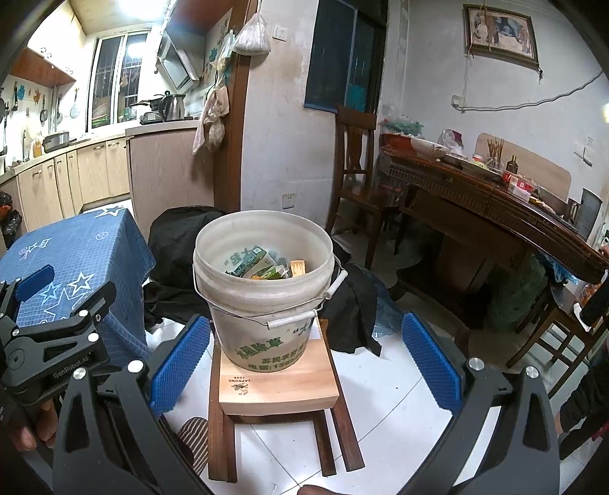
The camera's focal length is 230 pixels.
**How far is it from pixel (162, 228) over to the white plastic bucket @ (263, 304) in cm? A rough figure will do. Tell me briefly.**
approx 88 centimeters

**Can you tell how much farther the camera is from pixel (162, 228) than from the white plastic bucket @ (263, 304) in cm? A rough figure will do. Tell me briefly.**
Estimated 62 centimeters.

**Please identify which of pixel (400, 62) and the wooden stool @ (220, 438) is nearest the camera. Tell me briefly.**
The wooden stool @ (220, 438) is the nearer one.

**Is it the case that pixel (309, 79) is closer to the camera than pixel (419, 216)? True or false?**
False.

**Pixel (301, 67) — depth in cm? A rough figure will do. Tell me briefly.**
Close to 95 centimeters.

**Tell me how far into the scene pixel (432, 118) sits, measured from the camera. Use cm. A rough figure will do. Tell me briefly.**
Approximately 134 centimeters.

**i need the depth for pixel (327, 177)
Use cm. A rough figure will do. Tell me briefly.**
The depth is 145 centimeters.

